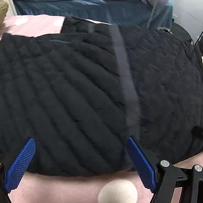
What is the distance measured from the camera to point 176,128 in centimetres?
15.2

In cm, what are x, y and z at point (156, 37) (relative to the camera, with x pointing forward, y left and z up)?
(20.5, -10.5, 11.5)

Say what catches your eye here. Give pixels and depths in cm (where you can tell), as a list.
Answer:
- large black quilted jacket [72, 94]: 17.4 cm
- grey zipper strip [123, 77]

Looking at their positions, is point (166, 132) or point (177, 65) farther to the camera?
point (177, 65)

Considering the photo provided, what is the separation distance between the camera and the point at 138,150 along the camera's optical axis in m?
0.09

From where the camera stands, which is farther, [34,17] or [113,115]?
[34,17]

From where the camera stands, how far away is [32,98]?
166 millimetres

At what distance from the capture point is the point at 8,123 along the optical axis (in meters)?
0.14

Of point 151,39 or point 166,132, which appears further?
point 151,39

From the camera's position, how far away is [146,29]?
0.695 feet

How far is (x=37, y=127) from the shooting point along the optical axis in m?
0.15

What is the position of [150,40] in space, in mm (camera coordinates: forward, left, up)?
(200, -89, 103)

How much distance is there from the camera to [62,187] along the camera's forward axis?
17.3cm

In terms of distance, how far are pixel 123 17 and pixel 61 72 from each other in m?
0.83

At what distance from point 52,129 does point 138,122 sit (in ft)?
0.35

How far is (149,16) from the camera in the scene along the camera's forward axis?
697 millimetres

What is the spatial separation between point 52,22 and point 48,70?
0.32 m

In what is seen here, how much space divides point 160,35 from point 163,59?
0.06 m
